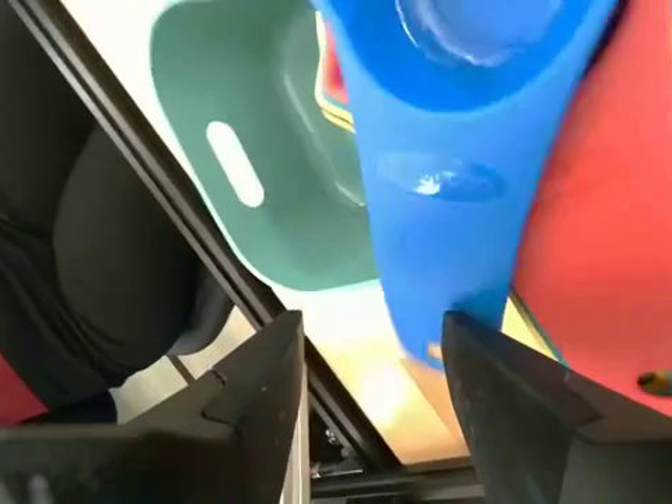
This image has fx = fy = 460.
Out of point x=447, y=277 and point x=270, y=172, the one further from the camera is point x=270, y=172.
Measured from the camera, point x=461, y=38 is 2.9 inches away.
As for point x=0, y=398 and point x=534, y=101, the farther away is point x=0, y=398.
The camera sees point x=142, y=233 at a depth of 21.1 inches.
